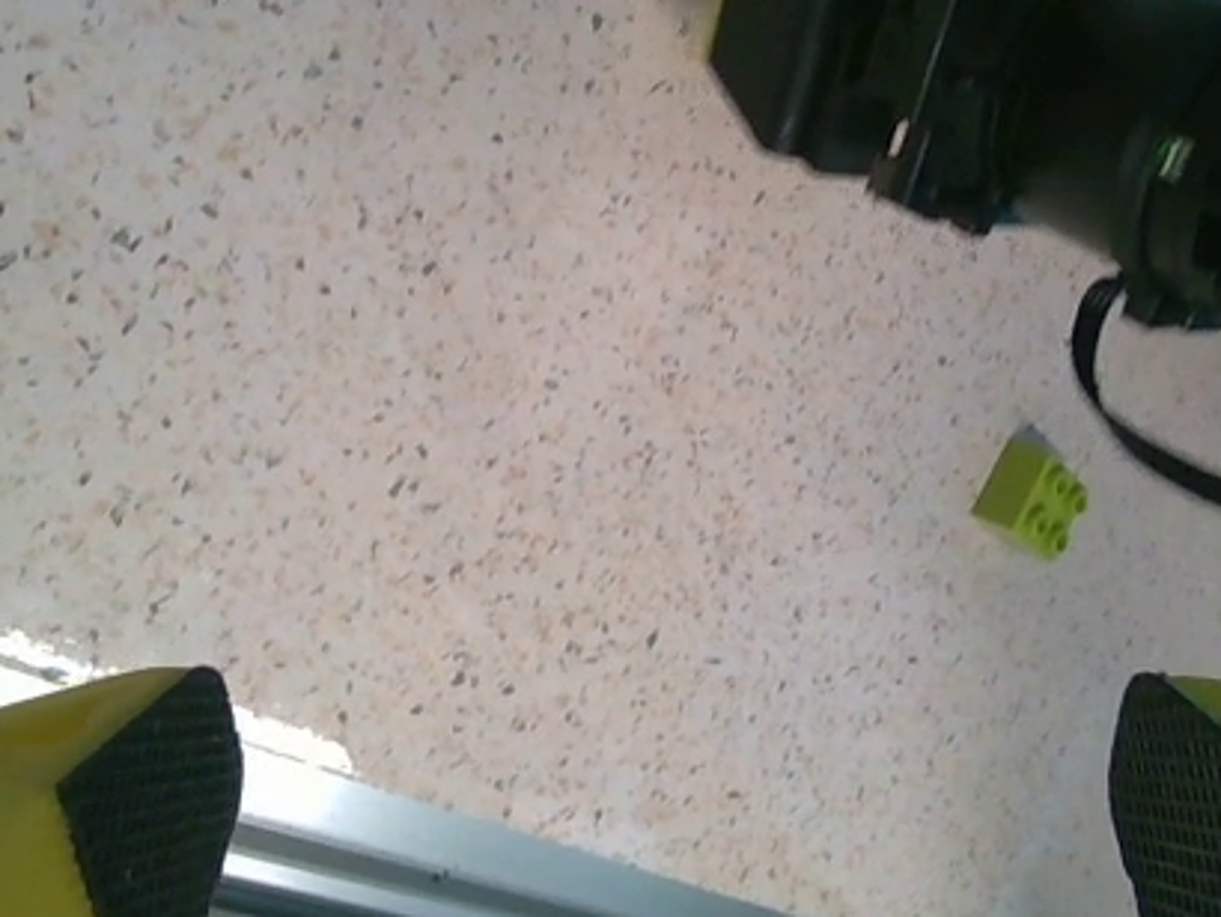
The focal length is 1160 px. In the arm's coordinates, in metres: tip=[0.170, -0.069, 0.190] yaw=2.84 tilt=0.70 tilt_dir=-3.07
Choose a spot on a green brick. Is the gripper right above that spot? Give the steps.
Green brick: pixel (1031, 489)
Where the gripper would land: (121, 310)
Offset right in the picture ~ 0.284 m
Offset up in the picture ~ -0.103 m
Picture right, in the arm's axes = (cos(yaw), sin(yaw)) = (cos(2.84), sin(2.84)) = (-0.955, 0.297)
Picture up, in the arm's axes = (-sin(yaw), cos(yaw)) = (-0.297, -0.955)
Move = offset right * picture right + offset up * picture up = 0.284 * (-0.955, 0.297) + (-0.103) * (-0.297, -0.955) = (-0.241, 0.183) m
New position = tip + move = (0.170, -0.069) + (-0.241, 0.183) = (-0.071, 0.114) m
Length of the move = sqrt((-0.241)**2 + 0.183**2) = 0.303 m
Lined up (within 0.02 m)? 0.303 >= 0.02, so no
